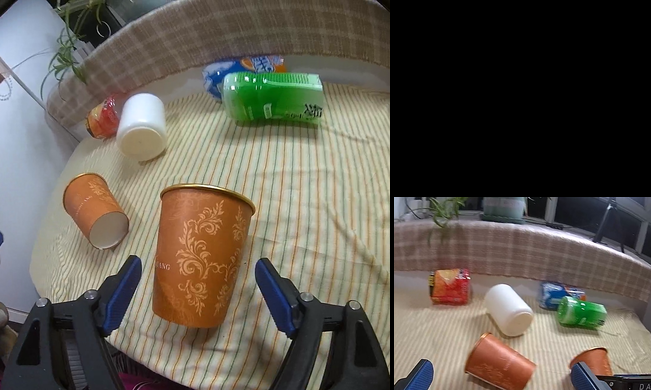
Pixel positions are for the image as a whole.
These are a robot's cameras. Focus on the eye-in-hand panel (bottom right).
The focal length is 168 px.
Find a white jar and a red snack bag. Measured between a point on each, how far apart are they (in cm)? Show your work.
White jar: at (509, 314), depth ≈ 30.0 cm
Red snack bag: at (451, 287), depth ≈ 36.9 cm
Offset in the image plane ≈ 14.4 cm
Depth offset = 36.9 − 30.0 = 6.9 cm
Straight-line distance = √(offset in the image plane² + depth offset²) = √(14.4² + 6.9²) = 16.0 cm
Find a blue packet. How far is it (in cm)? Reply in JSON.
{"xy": [554, 295], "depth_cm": 40.5}
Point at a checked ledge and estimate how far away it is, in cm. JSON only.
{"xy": [513, 251], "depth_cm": 39.5}
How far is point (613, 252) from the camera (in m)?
0.386
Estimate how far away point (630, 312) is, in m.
0.479
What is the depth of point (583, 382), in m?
0.087
